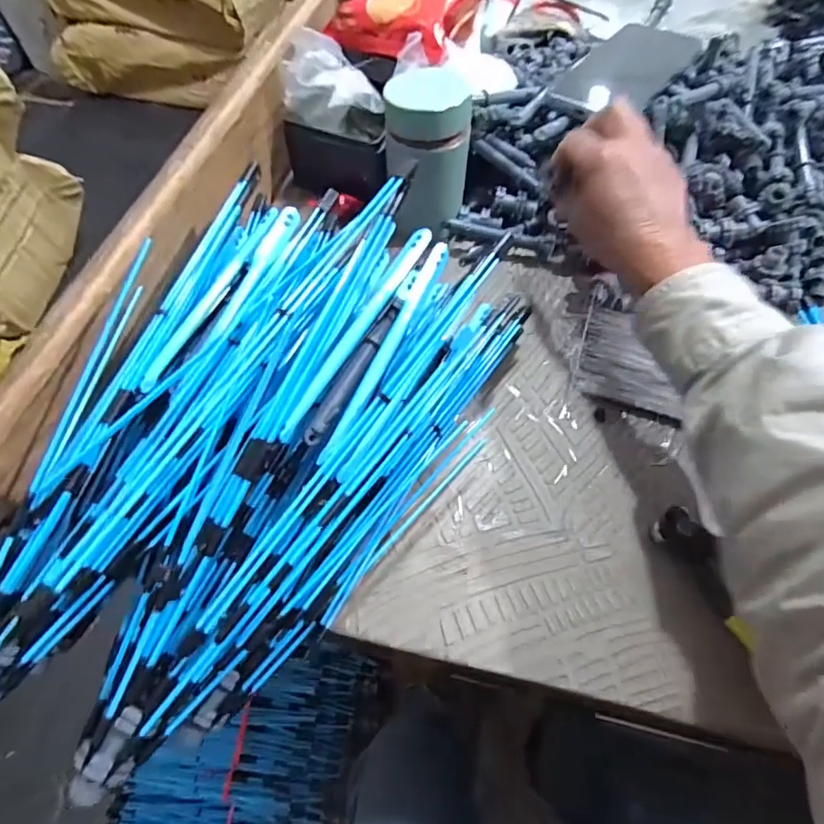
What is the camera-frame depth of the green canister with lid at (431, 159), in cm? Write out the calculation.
Opposite edges: (425, 67), (436, 236)
Physical span across the view ≈ 13.7 cm
Span in pixels = sqrt((436 - 425)^2 + (236 - 67)^2) = 169 px
Focal length ≈ 500 px
Depth = focal length * physical span / span in pixels = 500 * 13.7 / 169 = 40.5 cm
